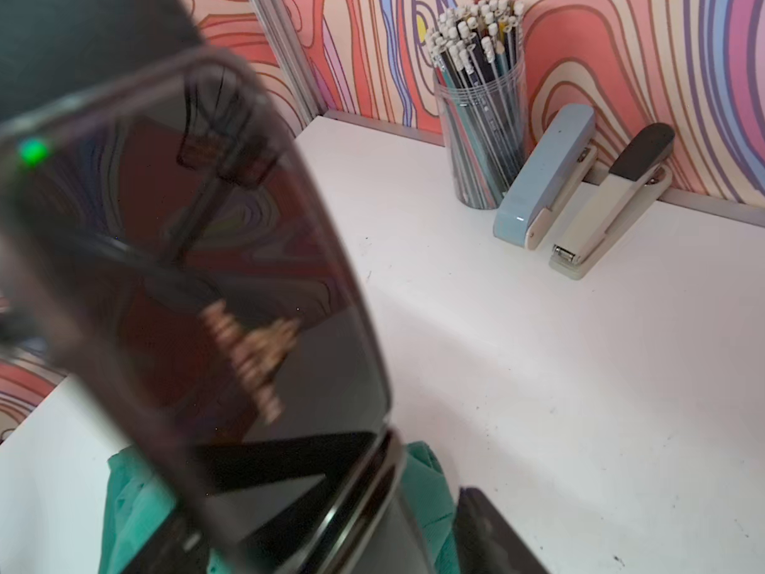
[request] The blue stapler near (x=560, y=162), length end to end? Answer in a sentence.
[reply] The physical length of the blue stapler near (x=560, y=162) comes to roughly 15.3 centimeters.
